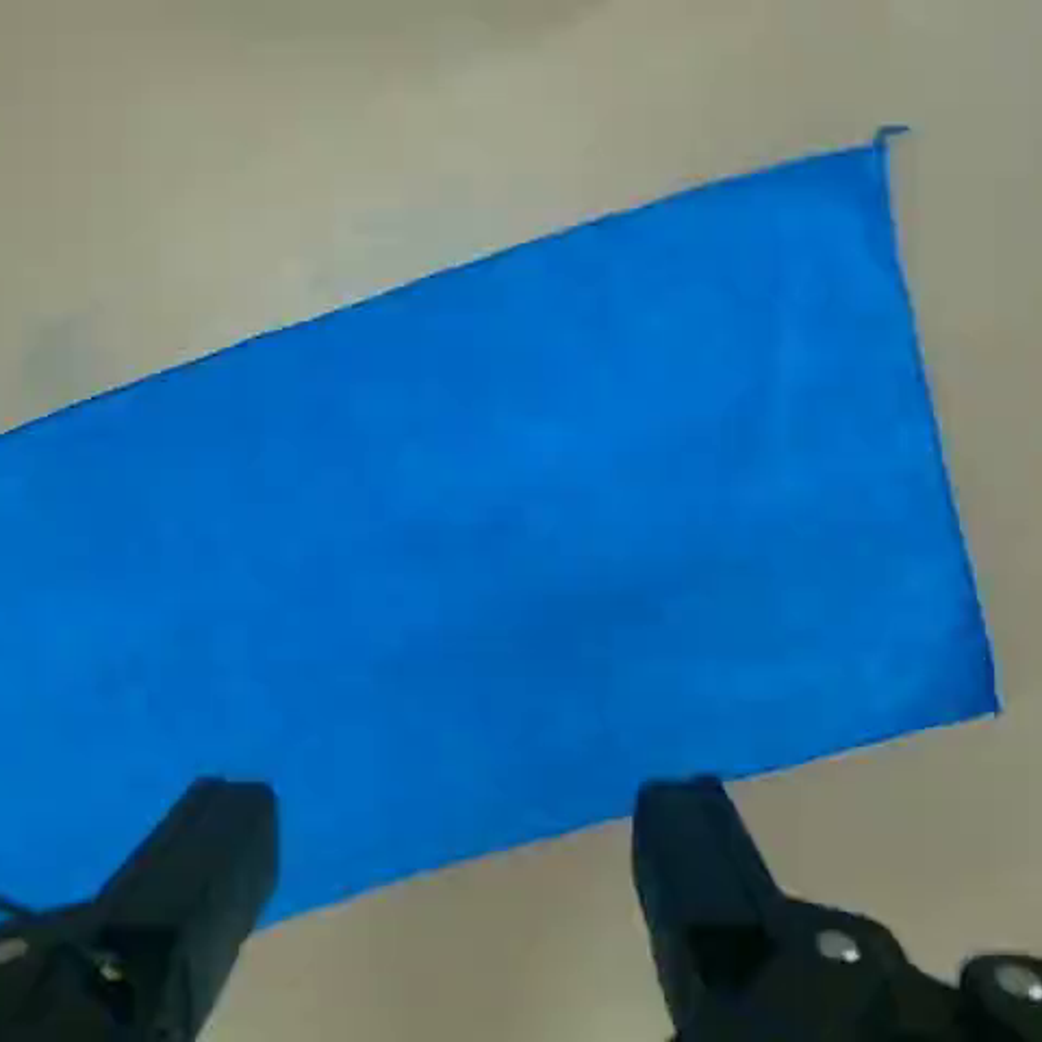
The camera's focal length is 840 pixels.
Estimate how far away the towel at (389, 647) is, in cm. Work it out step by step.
Real size ~ 33.8 cm
Edges: (297, 326), (452, 862)
Size in pixels = sqrt((452 - 297)**2 + (862 - 326)**2) = 558 px
Distance from the camera = focal length * real size / size in pixels = 840 * 33.8 / 558 = 50.9 cm
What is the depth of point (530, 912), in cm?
53.7
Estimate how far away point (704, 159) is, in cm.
45.1
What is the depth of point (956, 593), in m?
0.50
